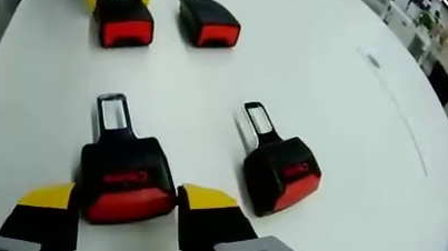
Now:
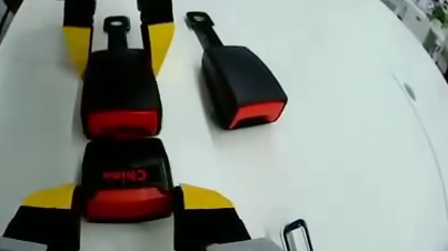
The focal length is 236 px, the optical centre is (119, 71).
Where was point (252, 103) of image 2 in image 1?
[214, 24]
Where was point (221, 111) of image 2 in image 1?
[192, 35]
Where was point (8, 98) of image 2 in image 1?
[31, 27]
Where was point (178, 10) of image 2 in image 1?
out of view
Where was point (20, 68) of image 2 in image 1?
[40, 10]
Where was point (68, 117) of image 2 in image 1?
[80, 36]
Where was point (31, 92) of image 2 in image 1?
[50, 23]
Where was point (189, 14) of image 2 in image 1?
out of view
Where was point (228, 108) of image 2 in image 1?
[196, 29]
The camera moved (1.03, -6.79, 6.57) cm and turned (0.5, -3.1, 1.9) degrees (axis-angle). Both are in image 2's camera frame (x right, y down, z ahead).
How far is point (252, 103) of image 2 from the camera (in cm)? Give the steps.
In image 1: (214, 24)
Lens distortion: too large to triangulate
Depth ~ 14.2 cm
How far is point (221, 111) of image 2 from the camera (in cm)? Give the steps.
In image 1: (192, 35)
Lens distortion: too large to triangulate
Depth ~ 16.0 cm
